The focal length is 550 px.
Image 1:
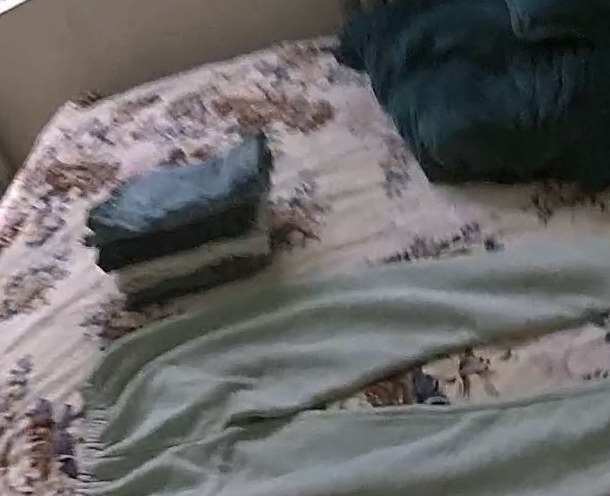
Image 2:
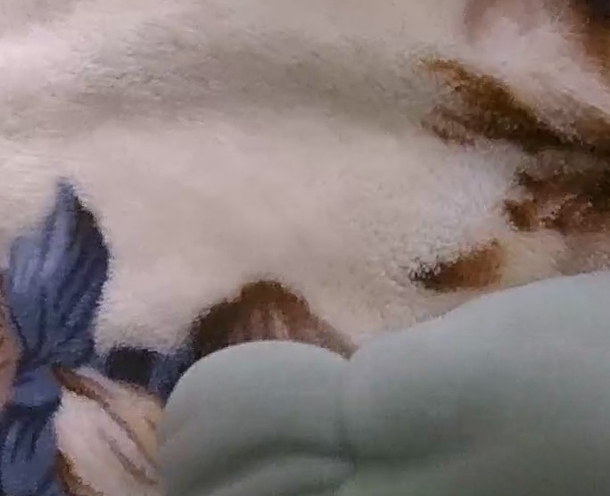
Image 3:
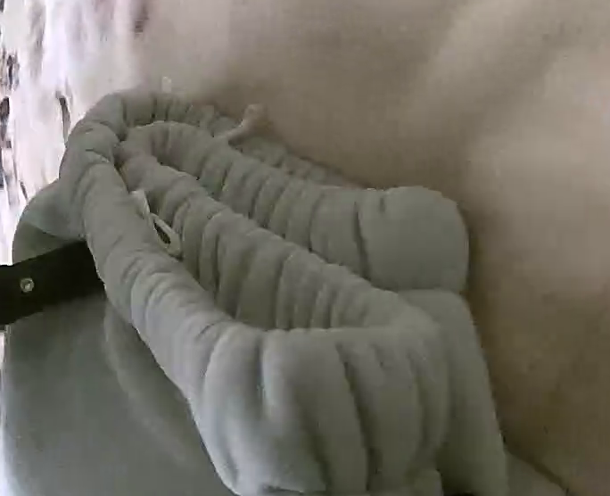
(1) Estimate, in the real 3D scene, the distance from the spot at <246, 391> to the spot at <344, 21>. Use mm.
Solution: 85 mm
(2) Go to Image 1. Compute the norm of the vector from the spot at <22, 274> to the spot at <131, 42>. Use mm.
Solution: 1028 mm
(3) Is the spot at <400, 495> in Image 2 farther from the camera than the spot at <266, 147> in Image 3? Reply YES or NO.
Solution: NO
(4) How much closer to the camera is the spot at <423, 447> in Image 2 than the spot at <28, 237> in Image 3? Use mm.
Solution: 100 mm
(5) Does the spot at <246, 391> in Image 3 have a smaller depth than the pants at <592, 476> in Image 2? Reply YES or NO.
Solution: NO
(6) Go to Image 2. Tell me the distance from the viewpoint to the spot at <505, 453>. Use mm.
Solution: 63 mm
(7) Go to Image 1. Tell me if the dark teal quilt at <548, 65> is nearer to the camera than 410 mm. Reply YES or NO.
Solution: NO
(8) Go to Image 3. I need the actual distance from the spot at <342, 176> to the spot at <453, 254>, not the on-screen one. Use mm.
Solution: 37 mm
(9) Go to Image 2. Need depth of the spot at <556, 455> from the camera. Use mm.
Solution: 59 mm
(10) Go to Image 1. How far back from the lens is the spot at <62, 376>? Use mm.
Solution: 883 mm
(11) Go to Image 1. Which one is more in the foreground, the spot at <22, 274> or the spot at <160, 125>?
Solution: the spot at <22, 274>
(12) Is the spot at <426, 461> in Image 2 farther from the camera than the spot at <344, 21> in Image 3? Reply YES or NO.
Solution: NO
